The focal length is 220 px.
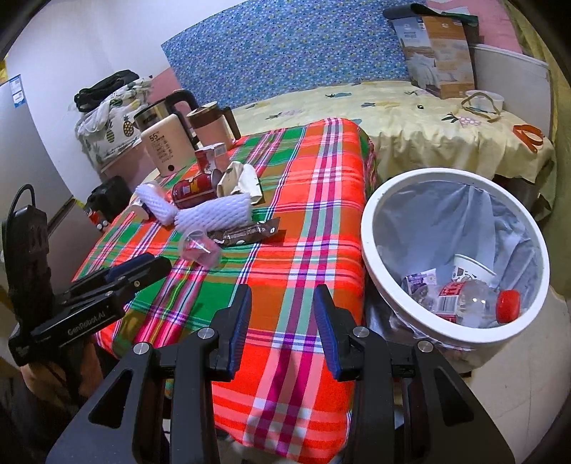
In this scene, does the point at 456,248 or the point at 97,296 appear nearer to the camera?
the point at 97,296

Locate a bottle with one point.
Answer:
(475, 300)

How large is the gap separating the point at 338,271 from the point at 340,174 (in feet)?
0.541

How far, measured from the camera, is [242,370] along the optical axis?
0.148 meters

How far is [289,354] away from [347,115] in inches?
33.60

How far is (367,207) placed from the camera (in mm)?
230

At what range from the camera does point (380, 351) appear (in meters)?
0.064

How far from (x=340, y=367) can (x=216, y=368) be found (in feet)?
0.136

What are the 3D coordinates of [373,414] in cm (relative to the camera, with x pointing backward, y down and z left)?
(-4.0, 4.7, -2.5)

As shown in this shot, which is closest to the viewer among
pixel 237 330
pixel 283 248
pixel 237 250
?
pixel 237 330

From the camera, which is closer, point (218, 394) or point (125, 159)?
point (218, 394)

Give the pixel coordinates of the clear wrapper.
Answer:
(200, 248)

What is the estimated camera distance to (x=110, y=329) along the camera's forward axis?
8.30 inches

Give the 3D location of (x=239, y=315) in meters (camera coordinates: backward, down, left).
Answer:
(-0.089, 0.034, 0.017)

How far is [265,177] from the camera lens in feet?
1.154

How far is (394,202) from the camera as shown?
0.254 meters

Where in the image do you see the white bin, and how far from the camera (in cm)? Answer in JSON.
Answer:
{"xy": [371, 228], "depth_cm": 20.6}

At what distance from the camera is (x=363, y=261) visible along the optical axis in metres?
0.203

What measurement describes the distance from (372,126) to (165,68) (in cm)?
163.4

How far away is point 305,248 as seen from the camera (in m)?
0.221
